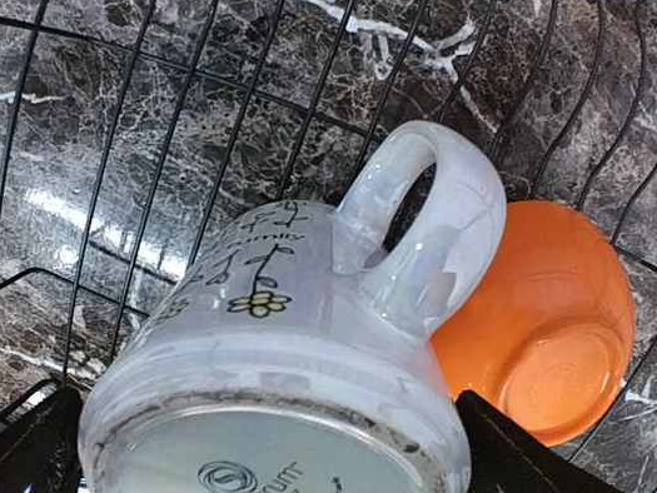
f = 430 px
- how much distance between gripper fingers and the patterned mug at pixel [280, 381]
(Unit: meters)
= 0.038
